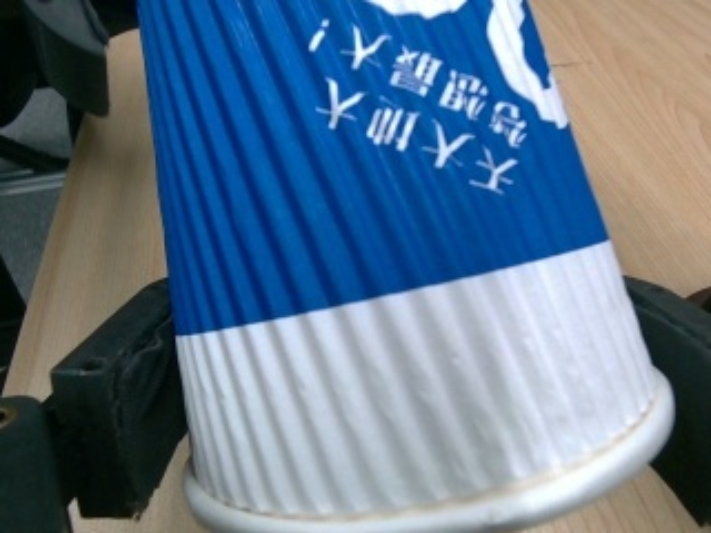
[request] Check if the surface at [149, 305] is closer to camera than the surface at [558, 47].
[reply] Yes.
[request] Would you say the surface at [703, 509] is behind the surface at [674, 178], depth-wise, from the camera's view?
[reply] No.
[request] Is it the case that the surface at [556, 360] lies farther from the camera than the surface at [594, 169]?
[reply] No.
